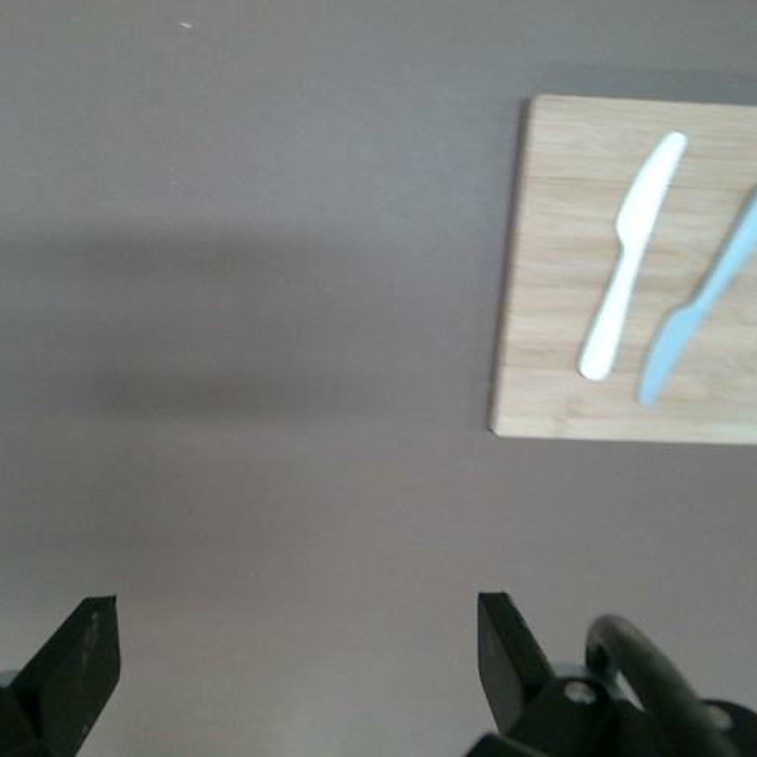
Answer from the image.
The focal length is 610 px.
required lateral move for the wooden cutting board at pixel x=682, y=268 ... right
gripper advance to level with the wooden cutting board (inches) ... 10.9
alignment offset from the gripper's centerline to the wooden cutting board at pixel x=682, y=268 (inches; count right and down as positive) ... (10.1, -4.2)
